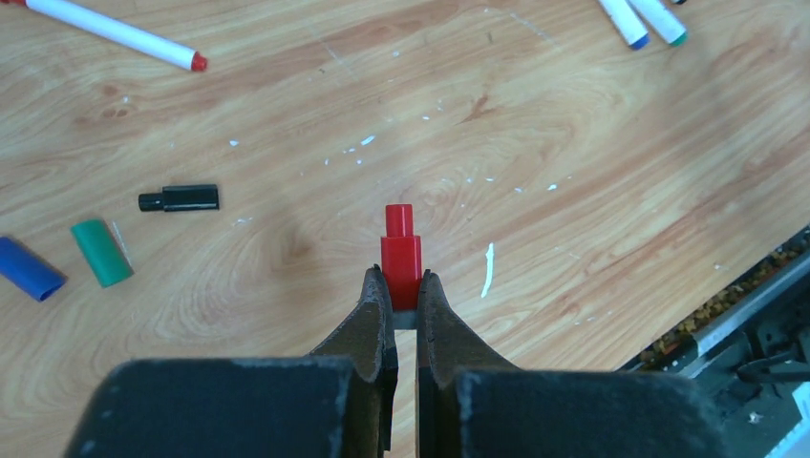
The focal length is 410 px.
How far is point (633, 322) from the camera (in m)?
0.292
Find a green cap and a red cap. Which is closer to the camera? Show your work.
Green cap: at (108, 262), depth ≈ 18.4 cm
Red cap: at (400, 243), depth ≈ 13.1 cm
Comparison: 13.1 < 18.4
Answer: red cap
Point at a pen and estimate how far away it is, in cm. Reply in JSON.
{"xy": [178, 54], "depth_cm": 19.5}
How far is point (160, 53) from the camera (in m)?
0.194
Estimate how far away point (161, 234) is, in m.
0.199
